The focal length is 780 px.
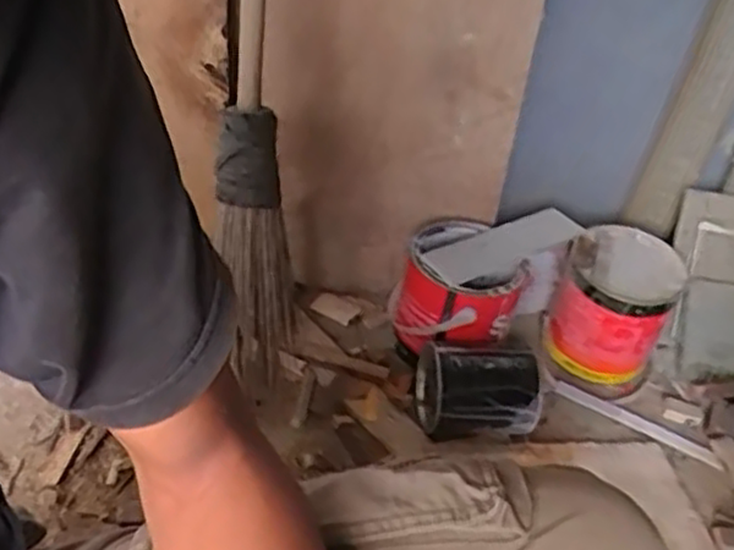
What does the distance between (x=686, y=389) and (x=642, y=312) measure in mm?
144

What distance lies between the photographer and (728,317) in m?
1.069

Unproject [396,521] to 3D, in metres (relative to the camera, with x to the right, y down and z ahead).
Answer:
(0.016, 0.131, 0.414)

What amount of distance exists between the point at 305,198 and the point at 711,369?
0.599m

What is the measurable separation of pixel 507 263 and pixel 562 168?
0.862ft

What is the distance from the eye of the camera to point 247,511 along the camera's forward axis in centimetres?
35.5

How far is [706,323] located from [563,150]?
1.065ft

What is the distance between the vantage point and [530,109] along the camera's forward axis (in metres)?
1.224

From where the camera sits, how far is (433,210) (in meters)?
1.043

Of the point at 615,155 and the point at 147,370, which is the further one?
the point at 615,155

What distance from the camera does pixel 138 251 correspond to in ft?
0.887

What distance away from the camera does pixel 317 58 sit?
93.4 cm

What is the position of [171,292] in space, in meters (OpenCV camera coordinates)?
(-0.073, 0.007, 0.292)

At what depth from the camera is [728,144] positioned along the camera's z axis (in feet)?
3.625

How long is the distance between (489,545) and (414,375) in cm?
60.5

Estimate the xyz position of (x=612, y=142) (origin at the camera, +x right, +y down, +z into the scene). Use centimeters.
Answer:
(34.6, -18.7, 110.0)

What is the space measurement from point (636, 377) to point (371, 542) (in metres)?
0.738

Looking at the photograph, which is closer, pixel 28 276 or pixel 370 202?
pixel 28 276

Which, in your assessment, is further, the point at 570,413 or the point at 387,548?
the point at 570,413

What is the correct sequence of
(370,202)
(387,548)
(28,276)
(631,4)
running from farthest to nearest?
(370,202) → (631,4) → (387,548) → (28,276)

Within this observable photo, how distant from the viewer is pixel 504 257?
3.323ft

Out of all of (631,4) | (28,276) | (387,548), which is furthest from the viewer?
(631,4)

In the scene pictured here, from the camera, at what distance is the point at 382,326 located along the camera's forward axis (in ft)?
3.514
